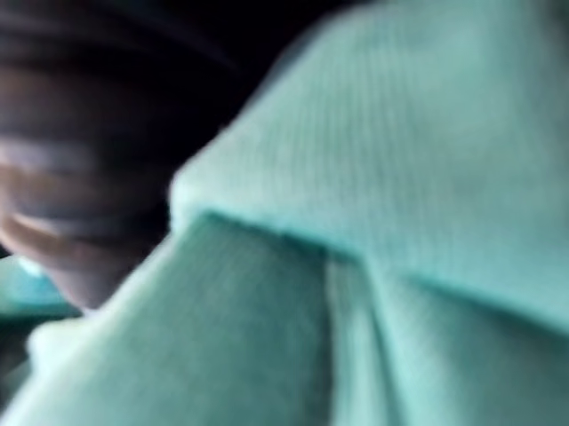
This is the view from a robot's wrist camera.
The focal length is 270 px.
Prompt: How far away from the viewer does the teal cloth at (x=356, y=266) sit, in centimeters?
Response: The depth is 6.9 cm.

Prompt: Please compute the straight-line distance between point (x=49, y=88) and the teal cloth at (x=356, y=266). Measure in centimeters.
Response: ~9.8 cm

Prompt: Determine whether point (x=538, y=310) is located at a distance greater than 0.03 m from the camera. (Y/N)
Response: Y

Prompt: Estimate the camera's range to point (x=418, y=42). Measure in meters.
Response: The depth is 0.068 m.

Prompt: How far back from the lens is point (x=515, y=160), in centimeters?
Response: Around 6.1 cm.

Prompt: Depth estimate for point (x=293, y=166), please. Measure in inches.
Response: Close to 2.4 in.

